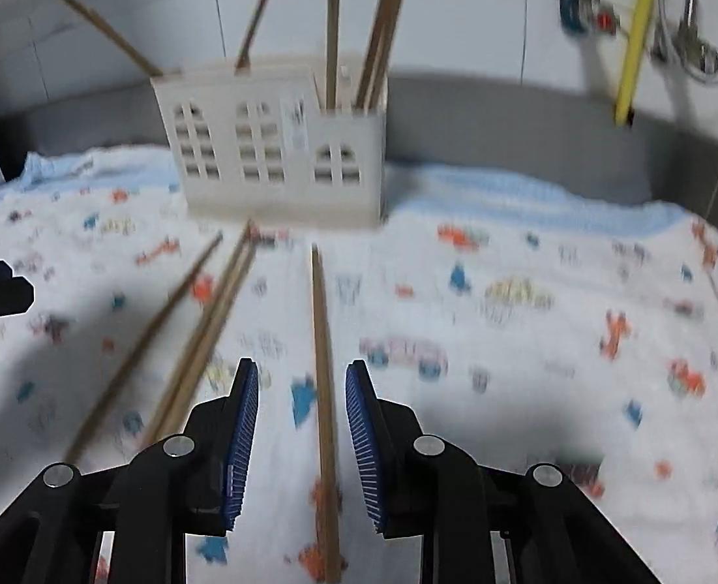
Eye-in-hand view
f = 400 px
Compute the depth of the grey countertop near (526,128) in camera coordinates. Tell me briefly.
It's 0.374 m away.
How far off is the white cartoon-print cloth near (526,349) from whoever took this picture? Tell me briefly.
About 0.253 m.
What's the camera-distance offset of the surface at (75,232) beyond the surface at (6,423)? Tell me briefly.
The surface at (75,232) sits 0.167 m further back.
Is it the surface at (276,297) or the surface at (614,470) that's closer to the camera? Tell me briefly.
The surface at (614,470) sits closer.
